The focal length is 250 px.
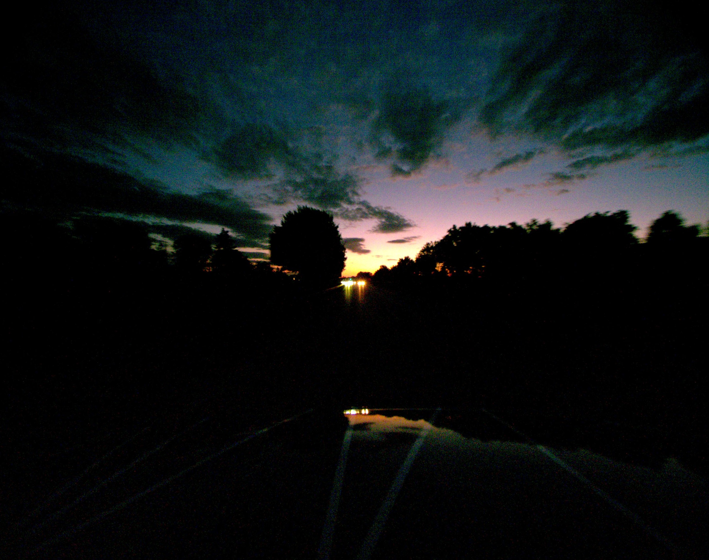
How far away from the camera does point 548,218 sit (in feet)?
95.1

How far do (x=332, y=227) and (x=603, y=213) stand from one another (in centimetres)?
4974

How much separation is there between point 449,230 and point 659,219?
28.3 metres

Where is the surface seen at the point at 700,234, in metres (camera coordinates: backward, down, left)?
(-25.22, -4.92, -34.87)

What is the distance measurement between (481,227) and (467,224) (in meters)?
7.86

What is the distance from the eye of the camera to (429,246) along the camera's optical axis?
63.7m

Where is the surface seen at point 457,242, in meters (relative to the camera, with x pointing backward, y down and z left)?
(-48.26, -7.89, -19.73)

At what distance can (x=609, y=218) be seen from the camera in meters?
39.8

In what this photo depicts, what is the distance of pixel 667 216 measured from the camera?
26474 millimetres

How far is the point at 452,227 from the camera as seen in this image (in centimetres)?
5151

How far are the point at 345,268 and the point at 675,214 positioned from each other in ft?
180

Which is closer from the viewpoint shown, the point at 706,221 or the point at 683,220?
the point at 683,220

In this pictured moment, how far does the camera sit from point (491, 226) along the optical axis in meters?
40.8

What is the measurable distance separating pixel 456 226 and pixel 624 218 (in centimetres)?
2414

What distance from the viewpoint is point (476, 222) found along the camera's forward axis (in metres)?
50.7

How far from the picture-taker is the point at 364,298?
21439 mm

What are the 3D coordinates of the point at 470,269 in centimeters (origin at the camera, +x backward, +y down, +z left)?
(-4692, -255, -2165)

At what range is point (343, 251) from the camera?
5293 cm

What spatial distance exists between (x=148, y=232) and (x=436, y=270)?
5706 centimetres
